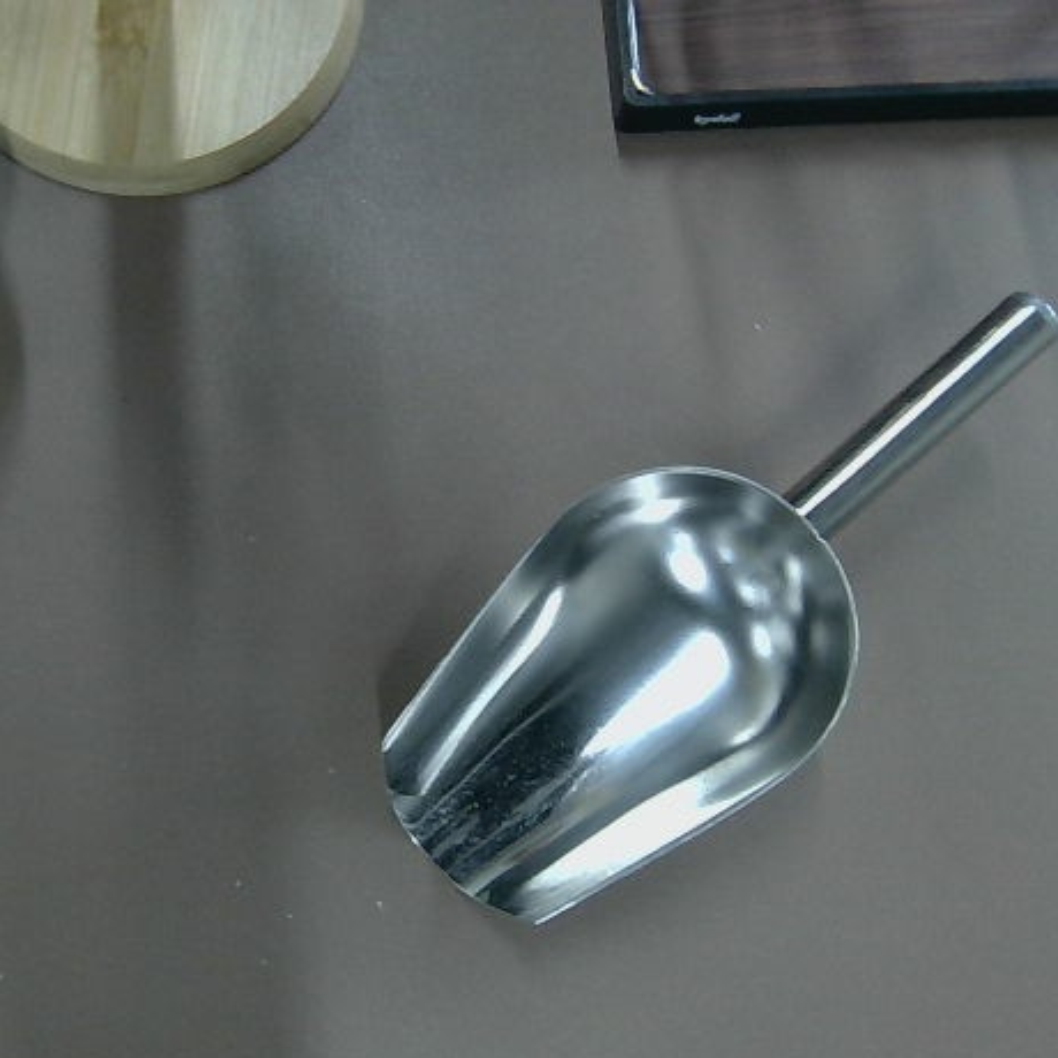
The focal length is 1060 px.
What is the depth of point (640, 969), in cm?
32.5
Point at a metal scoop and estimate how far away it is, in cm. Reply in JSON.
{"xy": [656, 665], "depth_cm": 31.2}
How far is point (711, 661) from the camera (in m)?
0.311
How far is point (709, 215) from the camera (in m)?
0.367
